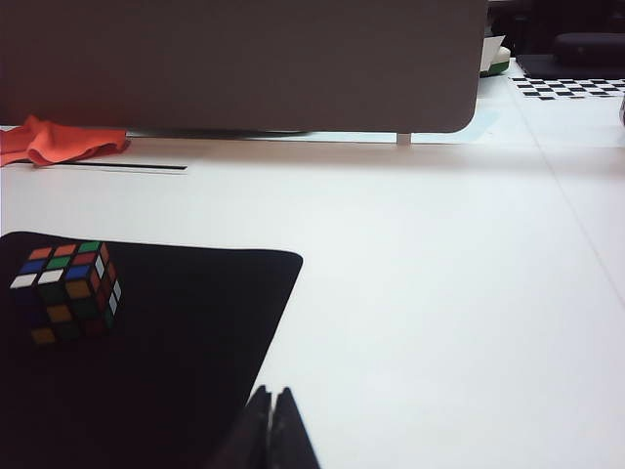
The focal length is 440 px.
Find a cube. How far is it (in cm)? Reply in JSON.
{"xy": [65, 288], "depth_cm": 33.6}
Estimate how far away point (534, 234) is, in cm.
46.8
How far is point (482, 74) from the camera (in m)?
1.088
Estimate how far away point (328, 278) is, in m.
0.420
